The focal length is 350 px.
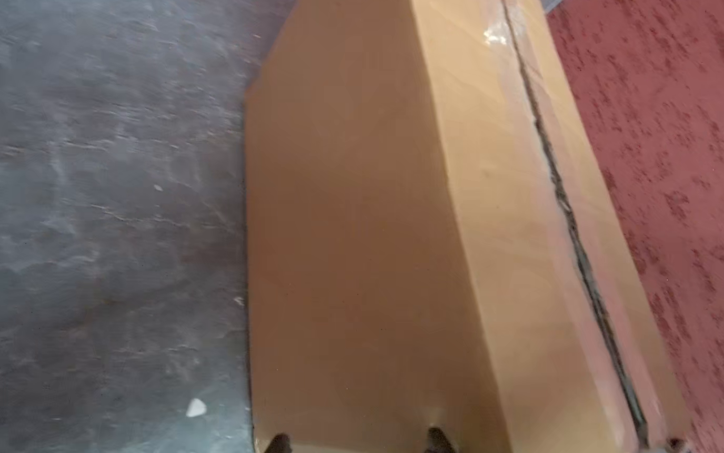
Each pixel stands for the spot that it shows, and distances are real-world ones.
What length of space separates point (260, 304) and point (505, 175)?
0.490ft

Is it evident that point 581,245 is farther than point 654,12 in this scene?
No

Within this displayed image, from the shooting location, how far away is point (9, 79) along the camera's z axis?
19.2 cm

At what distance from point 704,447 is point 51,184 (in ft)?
2.64

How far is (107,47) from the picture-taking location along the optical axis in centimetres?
22.9

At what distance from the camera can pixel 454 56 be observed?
132mm

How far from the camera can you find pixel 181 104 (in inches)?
9.64

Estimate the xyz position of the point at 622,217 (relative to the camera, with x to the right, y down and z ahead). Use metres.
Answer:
(0.430, -0.013, 0.592)

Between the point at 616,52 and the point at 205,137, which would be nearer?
the point at 205,137

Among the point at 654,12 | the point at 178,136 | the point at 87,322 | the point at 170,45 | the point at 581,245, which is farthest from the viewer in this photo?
the point at 654,12

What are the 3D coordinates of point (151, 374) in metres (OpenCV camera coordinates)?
(-0.109, 0.072, 0.179)

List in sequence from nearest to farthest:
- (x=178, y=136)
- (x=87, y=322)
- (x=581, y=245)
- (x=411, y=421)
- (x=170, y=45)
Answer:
(x=411, y=421) < (x=581, y=245) < (x=87, y=322) < (x=178, y=136) < (x=170, y=45)

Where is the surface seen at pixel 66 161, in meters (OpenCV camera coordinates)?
(-0.160, -0.032, 0.193)

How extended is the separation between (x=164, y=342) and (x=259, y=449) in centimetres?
7.6

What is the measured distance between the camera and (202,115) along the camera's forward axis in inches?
9.89

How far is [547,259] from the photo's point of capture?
124 millimetres

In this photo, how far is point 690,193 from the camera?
527mm

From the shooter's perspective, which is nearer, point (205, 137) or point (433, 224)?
point (433, 224)

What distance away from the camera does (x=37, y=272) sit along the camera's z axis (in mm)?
169

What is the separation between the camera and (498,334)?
3.79 inches

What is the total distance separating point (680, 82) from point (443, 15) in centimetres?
60.8

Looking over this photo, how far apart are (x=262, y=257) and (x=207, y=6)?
0.665ft

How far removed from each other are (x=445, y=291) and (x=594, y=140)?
0.66m
